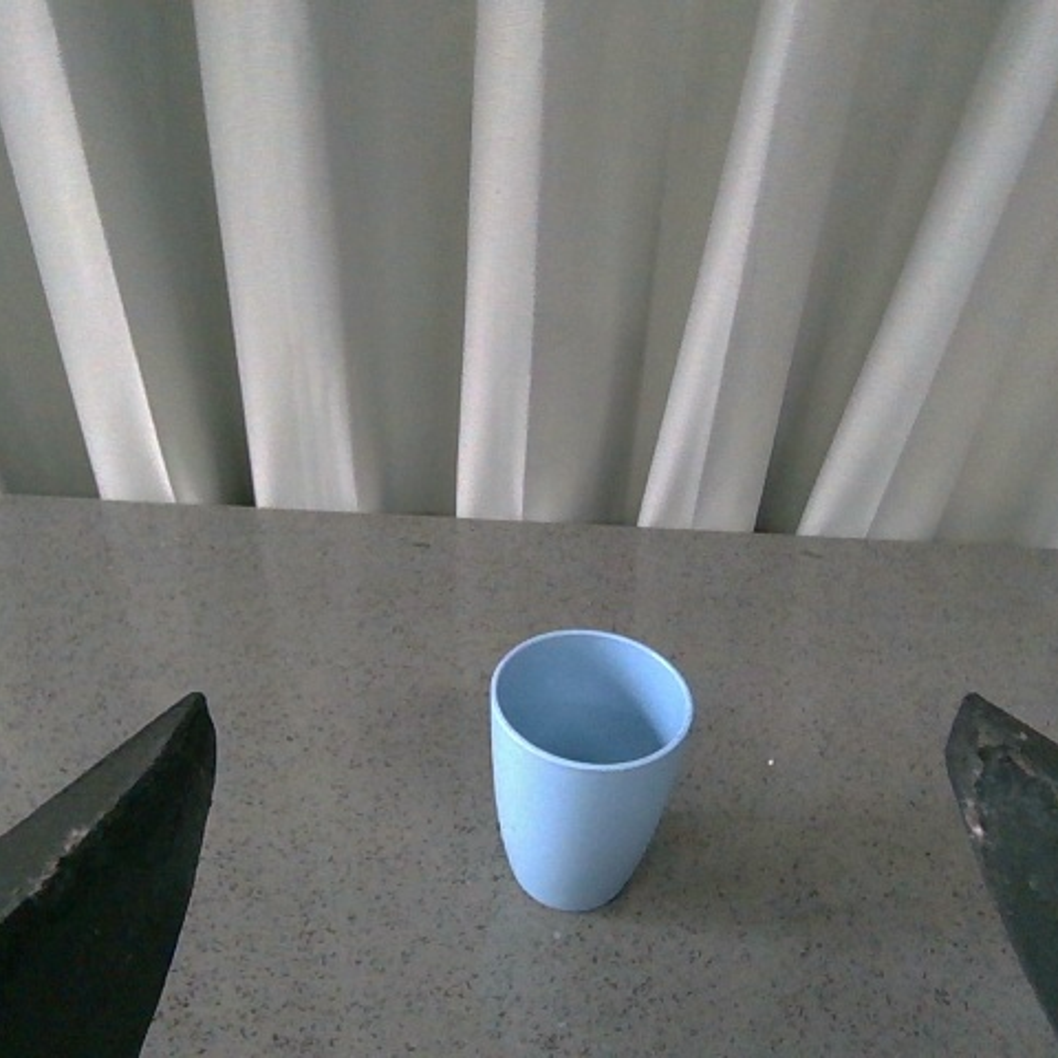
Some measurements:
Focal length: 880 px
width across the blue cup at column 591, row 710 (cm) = 7
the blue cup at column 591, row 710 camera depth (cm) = 40
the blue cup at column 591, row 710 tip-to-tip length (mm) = 117
